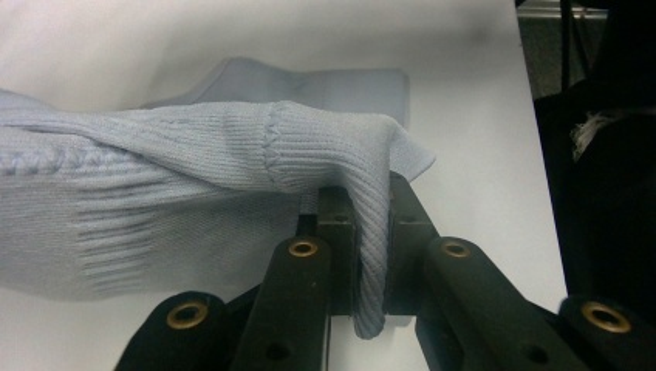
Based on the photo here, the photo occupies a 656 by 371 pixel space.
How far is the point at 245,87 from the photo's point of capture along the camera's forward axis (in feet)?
0.817

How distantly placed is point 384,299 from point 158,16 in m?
0.351

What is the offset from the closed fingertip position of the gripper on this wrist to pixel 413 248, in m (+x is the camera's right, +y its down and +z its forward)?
(0.011, 0.008, -0.032)

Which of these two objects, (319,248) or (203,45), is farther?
(203,45)

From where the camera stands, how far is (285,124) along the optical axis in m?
0.096

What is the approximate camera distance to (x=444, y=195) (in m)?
0.212

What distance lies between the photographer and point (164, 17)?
0.318 meters

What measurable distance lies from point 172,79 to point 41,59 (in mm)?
148

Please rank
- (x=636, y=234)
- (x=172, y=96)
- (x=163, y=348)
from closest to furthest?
1. (x=163, y=348)
2. (x=636, y=234)
3. (x=172, y=96)

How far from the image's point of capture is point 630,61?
0.931 feet

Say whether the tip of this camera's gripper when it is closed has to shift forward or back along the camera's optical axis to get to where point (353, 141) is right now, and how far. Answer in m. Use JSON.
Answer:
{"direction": "back", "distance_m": 0.021}

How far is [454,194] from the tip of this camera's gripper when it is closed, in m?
0.121

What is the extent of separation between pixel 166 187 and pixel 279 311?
0.313ft

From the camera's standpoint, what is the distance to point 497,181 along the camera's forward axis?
212 millimetres

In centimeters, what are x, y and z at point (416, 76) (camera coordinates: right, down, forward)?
(6.7, -8.3, 25.3)

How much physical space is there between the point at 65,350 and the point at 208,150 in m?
0.186

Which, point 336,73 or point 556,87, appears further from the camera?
point 556,87

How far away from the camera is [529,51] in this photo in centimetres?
106.9

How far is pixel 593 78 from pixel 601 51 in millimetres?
44

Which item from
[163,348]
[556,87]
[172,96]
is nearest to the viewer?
[163,348]

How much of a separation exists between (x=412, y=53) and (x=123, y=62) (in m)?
0.253

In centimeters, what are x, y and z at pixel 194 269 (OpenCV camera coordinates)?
(-7.6, 4.7, 18.9)

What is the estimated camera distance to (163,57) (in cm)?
29.5

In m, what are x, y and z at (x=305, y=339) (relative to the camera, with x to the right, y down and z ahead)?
(-0.003, 0.023, 0.051)

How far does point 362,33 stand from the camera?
0.913 ft

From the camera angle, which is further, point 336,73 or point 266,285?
point 336,73

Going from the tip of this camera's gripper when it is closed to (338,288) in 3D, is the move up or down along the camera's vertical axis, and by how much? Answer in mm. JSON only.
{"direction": "down", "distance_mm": 17}
